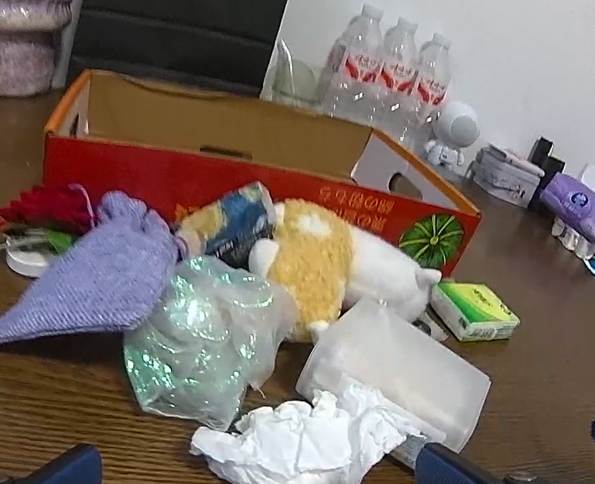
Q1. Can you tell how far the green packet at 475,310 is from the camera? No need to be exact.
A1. 0.35 metres

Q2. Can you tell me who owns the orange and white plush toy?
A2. I can't tell who owns the plush toy just from looking at it.

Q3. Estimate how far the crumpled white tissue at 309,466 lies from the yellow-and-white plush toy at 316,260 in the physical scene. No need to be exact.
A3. 0.12 metres

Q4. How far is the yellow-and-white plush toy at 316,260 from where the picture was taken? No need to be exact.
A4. 0.27 metres

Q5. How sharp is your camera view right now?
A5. Somewhat soft and slightly blurry.

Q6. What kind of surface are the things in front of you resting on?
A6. A dark brown wooden tabletop.

